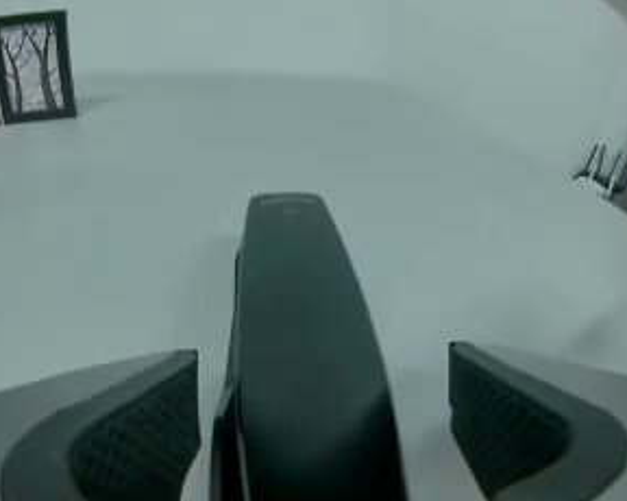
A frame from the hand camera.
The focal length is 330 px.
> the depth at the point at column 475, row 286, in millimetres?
245
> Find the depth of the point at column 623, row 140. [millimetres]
1603
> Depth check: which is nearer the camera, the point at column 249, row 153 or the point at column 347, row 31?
point at column 249, row 153
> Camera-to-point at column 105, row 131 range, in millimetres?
368
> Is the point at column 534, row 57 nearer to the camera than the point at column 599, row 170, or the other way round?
point at column 534, row 57
